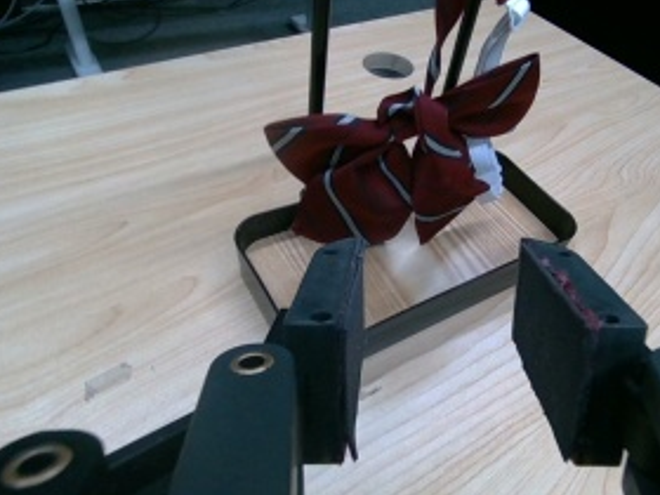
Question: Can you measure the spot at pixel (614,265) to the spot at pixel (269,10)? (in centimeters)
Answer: 190.7 cm

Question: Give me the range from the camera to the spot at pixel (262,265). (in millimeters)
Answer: 304 mm

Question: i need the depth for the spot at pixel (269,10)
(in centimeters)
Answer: 195.9 cm

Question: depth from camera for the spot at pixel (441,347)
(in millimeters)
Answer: 282 mm

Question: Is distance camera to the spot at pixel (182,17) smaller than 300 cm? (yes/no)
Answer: yes

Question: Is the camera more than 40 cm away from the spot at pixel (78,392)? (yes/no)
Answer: no

